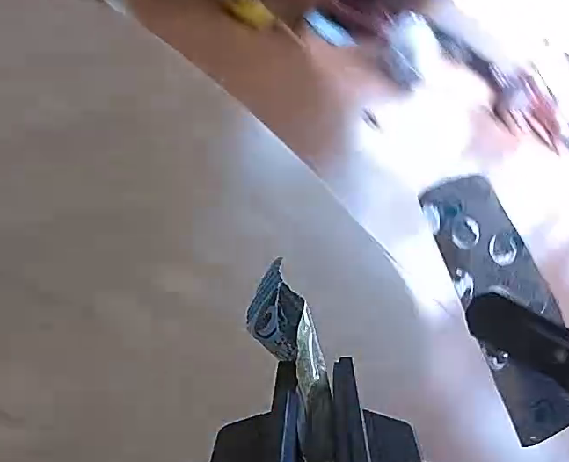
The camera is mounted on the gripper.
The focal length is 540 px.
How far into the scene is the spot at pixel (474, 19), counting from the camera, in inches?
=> approx. 109.6 in
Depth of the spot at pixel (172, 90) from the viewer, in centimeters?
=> approx. 46.4 cm
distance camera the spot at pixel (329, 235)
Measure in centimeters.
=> approx. 42.4 cm
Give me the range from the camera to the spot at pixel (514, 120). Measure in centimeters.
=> approx. 266.4 cm
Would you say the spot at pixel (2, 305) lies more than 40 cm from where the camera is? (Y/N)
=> N
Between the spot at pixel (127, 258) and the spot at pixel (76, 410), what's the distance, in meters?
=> approx. 0.105 m
